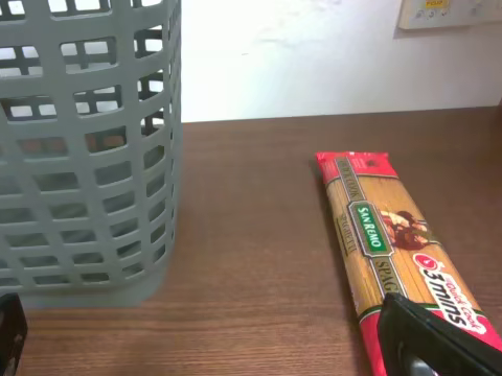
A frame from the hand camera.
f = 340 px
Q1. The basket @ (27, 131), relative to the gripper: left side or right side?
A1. Left.

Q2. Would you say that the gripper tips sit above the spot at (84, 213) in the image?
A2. No.

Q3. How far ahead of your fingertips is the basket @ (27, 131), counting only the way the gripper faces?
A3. 9.7 centimeters.

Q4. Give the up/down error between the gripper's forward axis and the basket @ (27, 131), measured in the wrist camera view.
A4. Up 2.5 centimeters.

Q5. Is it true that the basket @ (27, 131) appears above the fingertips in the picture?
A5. Yes.

